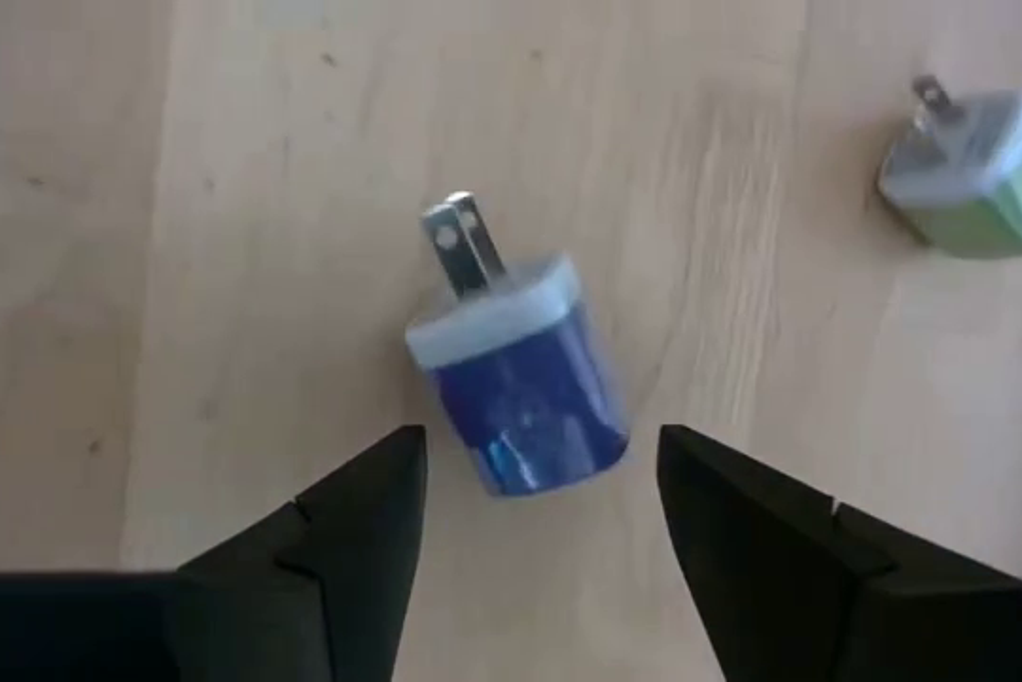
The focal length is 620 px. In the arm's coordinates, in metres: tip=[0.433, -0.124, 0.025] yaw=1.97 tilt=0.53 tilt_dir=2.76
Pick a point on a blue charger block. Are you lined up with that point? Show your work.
Blue charger block: at (502, 343)
Going straight down, the gripper lands at: (540, 448)
Offset right in the picture ≈ -0.012 m
Offset up in the picture ≈ 0.019 m
Picture right, in the arm's axes = (cos(yaw), sin(yaw)) = (cos(1.97), sin(1.97)) = (-0.389, 0.921)
Picture up, in the arm's axes = (-sin(yaw), cos(yaw)) = (-0.921, -0.389)
Move = offset right * picture right + offset up * picture up = -0.012 * (-0.389, 0.921) + 0.019 * (-0.921, -0.389) = (-0.013, -0.018) m
Target = tip + move = (0.433, -0.124) + (-0.013, -0.018) = (0.420, -0.142) m
Length of the move = sqrt((-0.013)^2 + (-0.018)^2) = 0.022 m
Lined up (within 0.02 m)? 0.022 >= 0.02, so no
